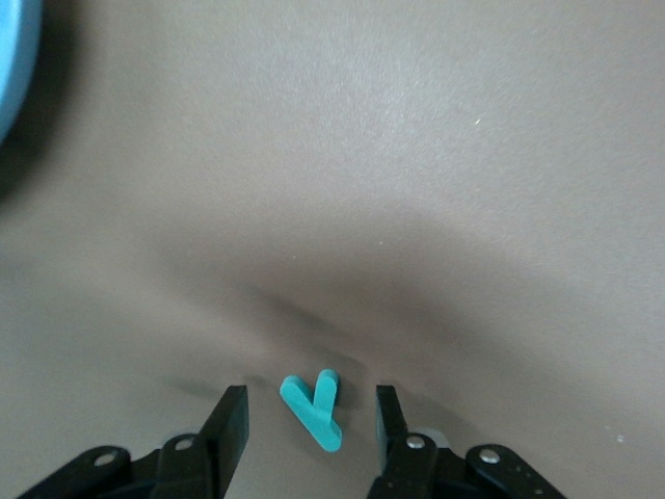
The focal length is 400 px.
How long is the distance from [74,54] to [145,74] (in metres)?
0.03

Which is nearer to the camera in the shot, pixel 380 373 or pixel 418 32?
pixel 418 32

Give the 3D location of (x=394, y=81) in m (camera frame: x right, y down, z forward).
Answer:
(0.021, -0.062, 0.145)

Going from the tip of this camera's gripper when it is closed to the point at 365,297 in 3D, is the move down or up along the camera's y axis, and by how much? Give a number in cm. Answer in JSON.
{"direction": "up", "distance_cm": 4.5}

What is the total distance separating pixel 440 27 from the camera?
0.14 m

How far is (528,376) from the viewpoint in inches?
6.24

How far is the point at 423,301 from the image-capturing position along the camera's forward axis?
157 millimetres

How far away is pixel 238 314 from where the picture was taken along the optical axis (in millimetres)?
165

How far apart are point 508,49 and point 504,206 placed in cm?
5.5

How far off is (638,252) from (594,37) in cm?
7.8

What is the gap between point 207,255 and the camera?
16.2 centimetres

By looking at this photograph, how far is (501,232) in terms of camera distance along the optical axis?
15.0cm

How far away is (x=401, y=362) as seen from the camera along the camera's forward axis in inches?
6.37

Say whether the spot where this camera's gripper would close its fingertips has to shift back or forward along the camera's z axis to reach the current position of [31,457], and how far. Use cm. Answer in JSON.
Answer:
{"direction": "forward", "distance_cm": 2.0}

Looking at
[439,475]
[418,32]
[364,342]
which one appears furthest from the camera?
[364,342]

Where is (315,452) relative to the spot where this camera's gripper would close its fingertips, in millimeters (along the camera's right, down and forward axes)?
(2, 23, 7)

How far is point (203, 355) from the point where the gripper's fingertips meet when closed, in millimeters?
50

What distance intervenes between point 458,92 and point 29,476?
250 millimetres

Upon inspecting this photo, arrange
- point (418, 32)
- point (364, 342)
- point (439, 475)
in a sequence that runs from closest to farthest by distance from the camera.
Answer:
point (439, 475) < point (418, 32) < point (364, 342)

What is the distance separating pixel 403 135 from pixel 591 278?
8.9 centimetres

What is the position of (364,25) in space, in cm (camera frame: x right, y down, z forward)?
(1.0, -8.2, 14.3)

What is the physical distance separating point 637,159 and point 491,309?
0.242ft

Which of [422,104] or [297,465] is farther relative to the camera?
[297,465]

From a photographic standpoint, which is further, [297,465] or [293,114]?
[297,465]

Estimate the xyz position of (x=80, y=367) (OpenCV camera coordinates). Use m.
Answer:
(-0.112, 0.050, 0.175)

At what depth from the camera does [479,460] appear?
105mm

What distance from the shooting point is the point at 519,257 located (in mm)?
151
